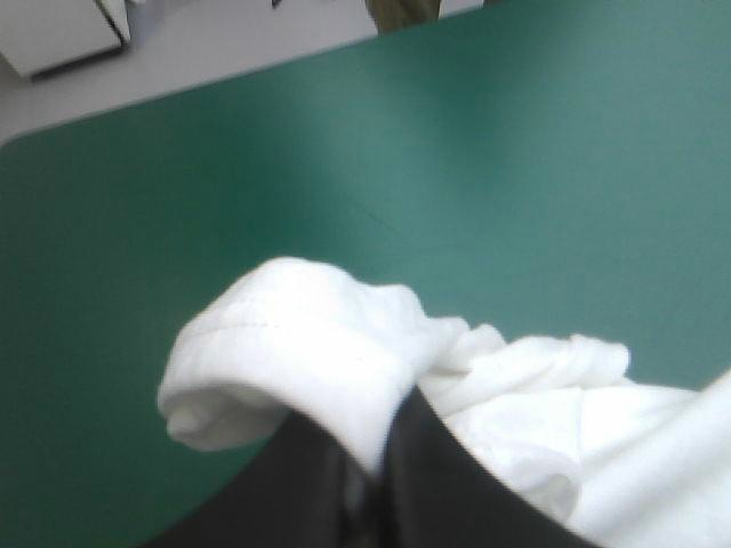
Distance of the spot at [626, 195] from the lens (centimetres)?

49.8 cm

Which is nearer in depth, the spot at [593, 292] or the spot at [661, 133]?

the spot at [593, 292]

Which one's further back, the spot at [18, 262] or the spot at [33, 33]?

the spot at [33, 33]

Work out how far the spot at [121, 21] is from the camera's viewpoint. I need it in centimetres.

205.5 cm

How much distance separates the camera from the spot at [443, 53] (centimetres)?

63.6 cm

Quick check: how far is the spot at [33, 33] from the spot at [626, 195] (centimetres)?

216.9 cm

